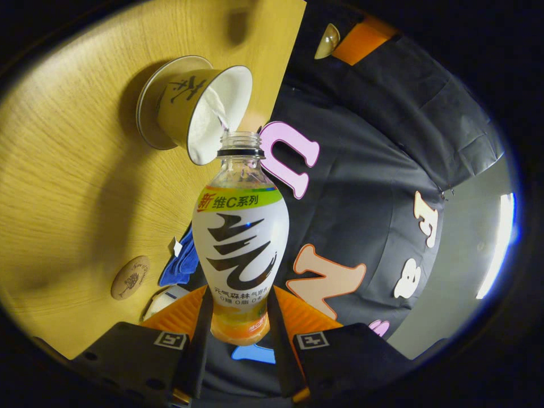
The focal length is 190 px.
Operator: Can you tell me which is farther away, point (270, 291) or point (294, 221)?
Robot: point (294, 221)
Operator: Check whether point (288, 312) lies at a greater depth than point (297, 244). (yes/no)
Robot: no
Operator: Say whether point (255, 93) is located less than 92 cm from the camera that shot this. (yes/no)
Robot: yes
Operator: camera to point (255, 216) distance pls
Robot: about 9.4 cm
